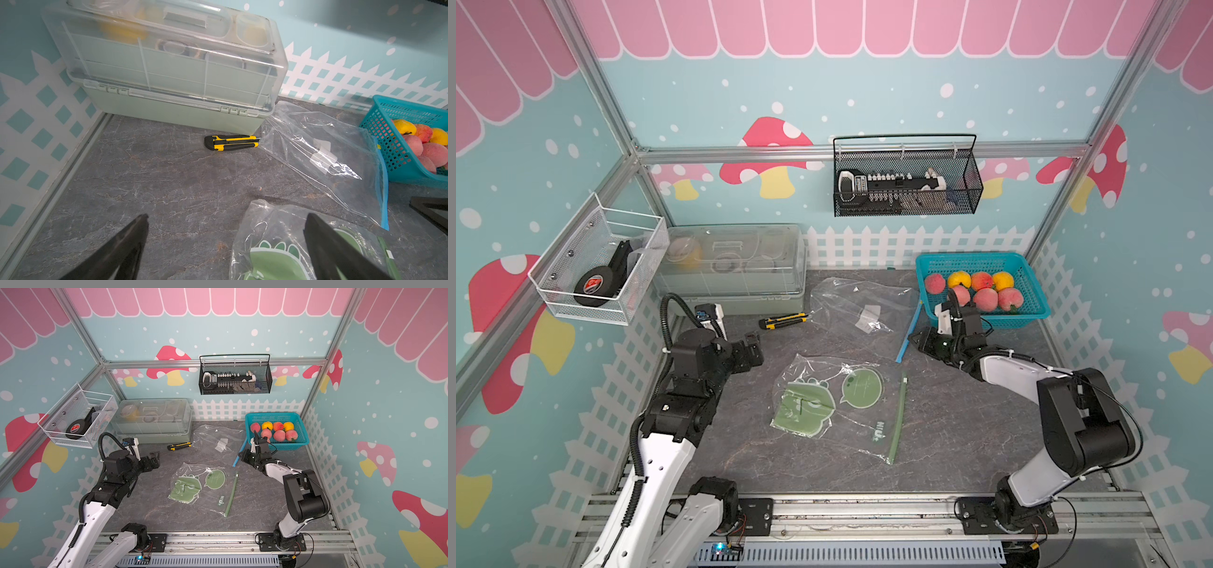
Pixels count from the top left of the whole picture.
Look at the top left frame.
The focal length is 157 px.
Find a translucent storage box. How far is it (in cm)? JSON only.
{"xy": [169, 73], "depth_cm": 28.6}
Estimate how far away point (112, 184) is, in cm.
31.3
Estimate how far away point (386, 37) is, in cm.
45.1
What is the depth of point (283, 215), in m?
0.34
